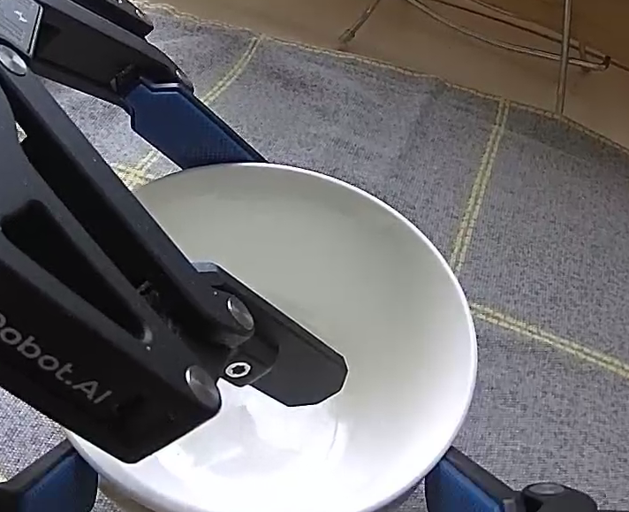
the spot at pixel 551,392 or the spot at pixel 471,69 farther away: the spot at pixel 471,69
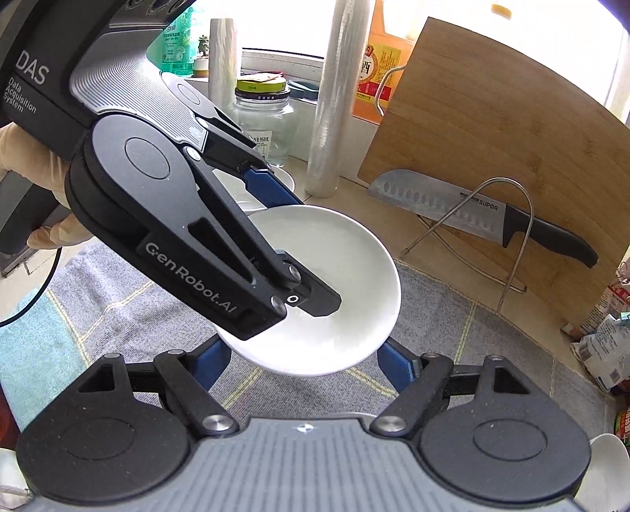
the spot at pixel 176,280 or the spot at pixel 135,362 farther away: the spot at pixel 135,362
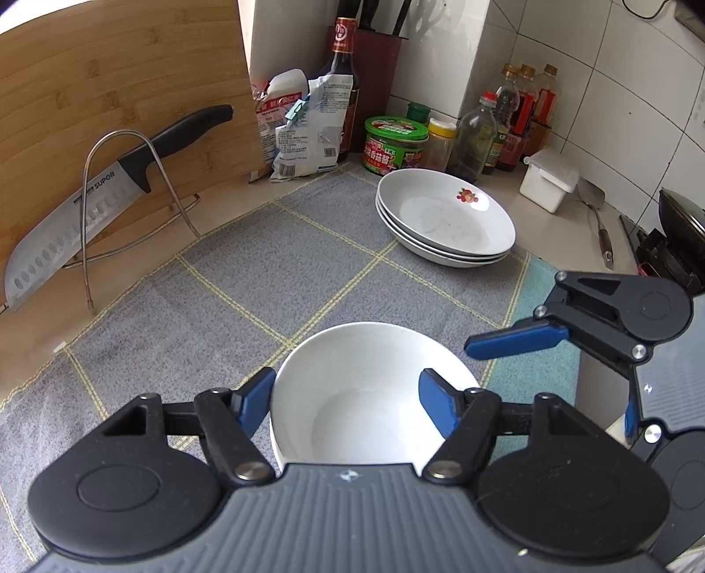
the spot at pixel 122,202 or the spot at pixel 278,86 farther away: the spot at pixel 278,86
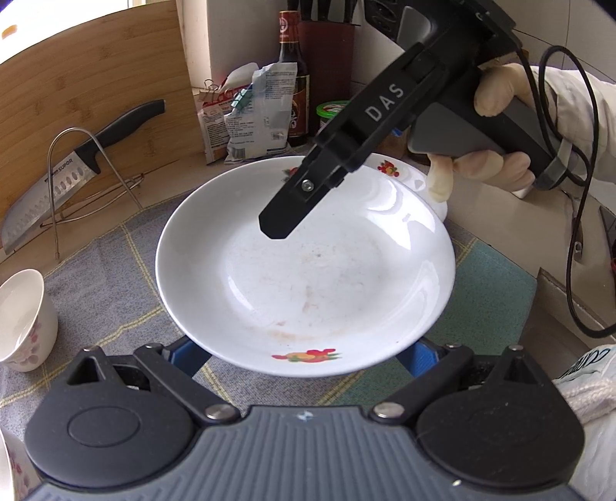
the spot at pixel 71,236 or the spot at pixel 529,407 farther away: the spot at pixel 71,236
